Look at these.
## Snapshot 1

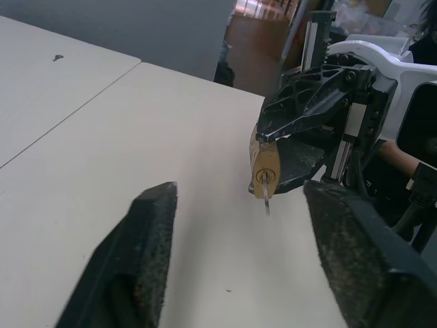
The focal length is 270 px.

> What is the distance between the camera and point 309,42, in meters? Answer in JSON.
{"estimate_m": 0.143}
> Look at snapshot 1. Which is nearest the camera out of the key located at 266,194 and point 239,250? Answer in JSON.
{"estimate": "key located at 266,194"}
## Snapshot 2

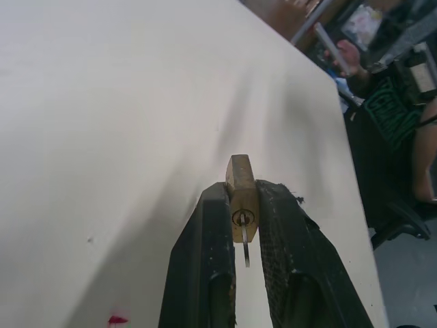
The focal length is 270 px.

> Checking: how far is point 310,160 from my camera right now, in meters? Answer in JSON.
{"estimate_m": 0.272}
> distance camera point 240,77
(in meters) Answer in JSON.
{"estimate_m": 0.290}
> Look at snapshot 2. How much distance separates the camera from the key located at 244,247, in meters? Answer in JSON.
{"estimate_m": 0.098}
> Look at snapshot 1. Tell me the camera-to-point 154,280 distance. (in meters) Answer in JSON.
{"estimate_m": 0.069}
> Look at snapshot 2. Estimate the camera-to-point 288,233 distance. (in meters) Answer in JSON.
{"estimate_m": 0.067}
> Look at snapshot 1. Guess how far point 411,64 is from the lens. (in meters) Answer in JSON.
{"estimate_m": 0.148}
